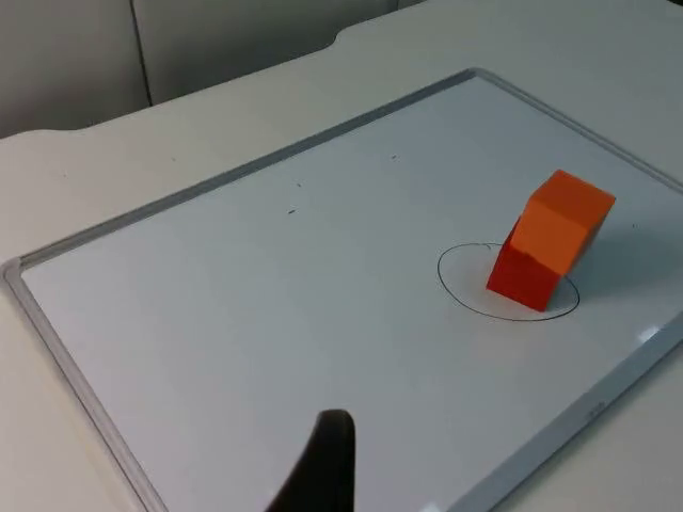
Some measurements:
**the orange cube seen at (x=566, y=212) how wide
I need it in metres.**
0.052 m

